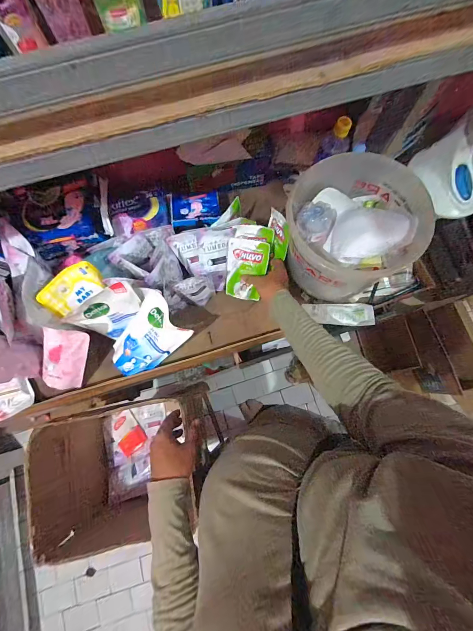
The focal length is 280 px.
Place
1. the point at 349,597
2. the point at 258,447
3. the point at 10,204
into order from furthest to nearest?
the point at 10,204 → the point at 258,447 → the point at 349,597

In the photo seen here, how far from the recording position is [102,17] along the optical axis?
10.19 inches

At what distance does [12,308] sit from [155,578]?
57.2 centimetres

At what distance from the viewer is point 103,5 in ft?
0.82

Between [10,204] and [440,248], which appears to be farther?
[440,248]

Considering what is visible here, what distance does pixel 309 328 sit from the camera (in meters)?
0.49

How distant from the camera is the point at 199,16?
10.72 inches

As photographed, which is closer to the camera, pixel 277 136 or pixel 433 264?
pixel 277 136

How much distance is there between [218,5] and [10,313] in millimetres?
633

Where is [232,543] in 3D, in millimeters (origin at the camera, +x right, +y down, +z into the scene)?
(-5, 245, 299)

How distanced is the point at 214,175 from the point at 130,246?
29.1 centimetres

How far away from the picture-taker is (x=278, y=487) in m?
0.33

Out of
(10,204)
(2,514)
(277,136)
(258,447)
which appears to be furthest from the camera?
(2,514)

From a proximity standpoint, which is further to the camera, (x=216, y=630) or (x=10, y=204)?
(x=10, y=204)

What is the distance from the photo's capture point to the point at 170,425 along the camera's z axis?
1.652ft

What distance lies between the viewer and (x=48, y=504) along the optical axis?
65.3cm

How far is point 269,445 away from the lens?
413 millimetres

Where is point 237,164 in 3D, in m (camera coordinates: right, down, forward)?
(0.001, -0.386, 0.712)

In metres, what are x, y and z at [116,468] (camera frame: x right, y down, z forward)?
(-0.386, 0.488, 0.891)

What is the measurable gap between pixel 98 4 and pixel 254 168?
20.56 inches

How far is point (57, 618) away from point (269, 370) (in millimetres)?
1368

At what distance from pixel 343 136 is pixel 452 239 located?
1.01m

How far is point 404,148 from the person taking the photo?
2.603ft
